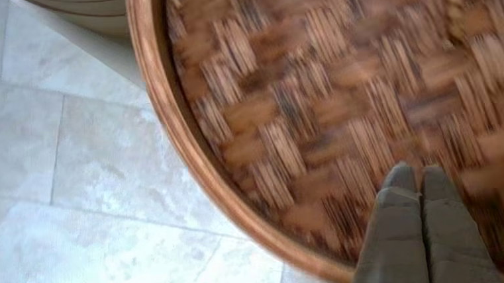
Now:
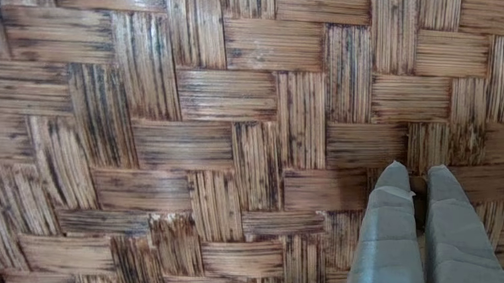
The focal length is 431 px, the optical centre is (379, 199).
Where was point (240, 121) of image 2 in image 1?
out of view
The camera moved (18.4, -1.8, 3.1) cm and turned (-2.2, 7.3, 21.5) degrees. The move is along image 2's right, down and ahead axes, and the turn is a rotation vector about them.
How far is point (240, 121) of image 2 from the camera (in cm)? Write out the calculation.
Match in image 1: out of view, so can't triangulate
Depth ≈ 13.4 cm
